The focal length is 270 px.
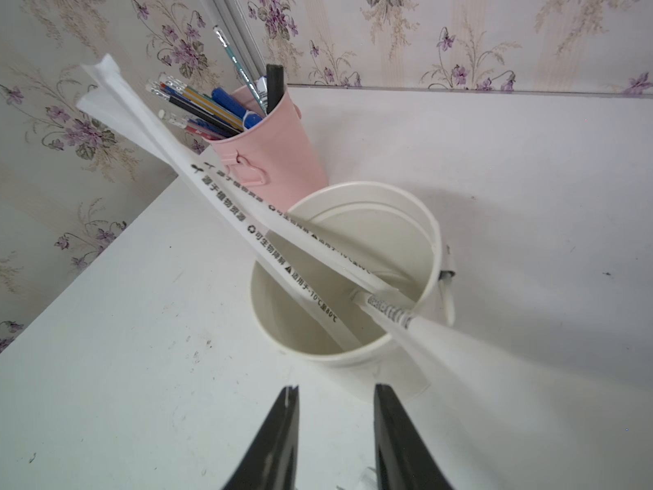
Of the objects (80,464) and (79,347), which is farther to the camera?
(79,347)

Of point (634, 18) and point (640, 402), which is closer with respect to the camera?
point (640, 402)

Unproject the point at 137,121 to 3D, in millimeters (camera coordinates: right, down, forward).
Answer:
(-83, -50, 121)

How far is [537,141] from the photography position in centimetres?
27.1

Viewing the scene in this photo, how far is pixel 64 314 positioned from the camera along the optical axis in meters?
0.377

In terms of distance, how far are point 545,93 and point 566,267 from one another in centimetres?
24.2

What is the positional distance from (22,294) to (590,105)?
79.2 centimetres

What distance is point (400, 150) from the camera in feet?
1.084

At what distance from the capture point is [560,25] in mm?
284

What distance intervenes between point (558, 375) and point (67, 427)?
424 mm

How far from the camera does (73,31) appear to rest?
398mm

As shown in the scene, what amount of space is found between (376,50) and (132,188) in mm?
479

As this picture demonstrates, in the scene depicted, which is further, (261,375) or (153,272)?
(153,272)

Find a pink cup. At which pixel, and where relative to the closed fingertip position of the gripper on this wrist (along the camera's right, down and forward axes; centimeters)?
(276, 160), offset (-5.0, -12.5, 16.8)

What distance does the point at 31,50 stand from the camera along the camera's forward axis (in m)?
0.375

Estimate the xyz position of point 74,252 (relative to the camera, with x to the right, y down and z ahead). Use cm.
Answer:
(-42.7, 1.1, 47.4)

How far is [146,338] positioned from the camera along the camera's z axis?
30.4 centimetres

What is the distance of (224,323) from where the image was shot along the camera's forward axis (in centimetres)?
28.0

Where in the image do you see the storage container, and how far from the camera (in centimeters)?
(360,365), 11.3 centimeters
